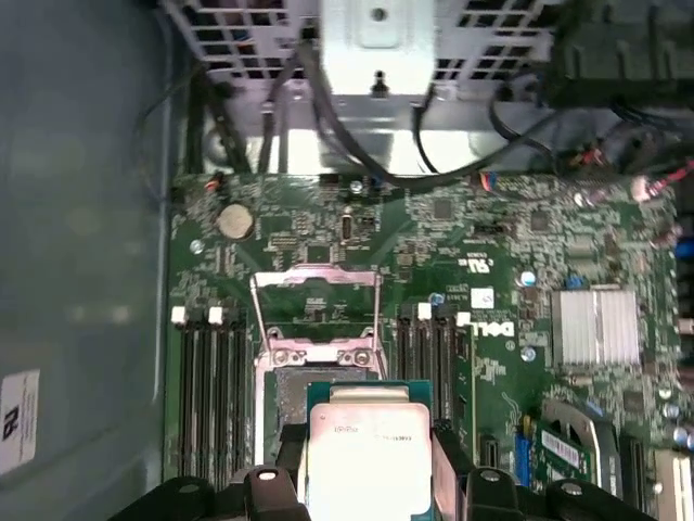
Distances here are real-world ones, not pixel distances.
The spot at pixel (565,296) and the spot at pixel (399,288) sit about four inches from each other.
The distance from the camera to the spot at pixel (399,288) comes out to ten inches.
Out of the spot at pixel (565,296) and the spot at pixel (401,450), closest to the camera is the spot at pixel (401,450).
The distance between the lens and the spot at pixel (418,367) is ten inches.
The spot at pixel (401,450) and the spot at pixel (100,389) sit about five inches from each other.
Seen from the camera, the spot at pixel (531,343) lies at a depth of ten inches.
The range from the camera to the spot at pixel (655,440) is ten inches.
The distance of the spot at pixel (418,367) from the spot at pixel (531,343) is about three inches.
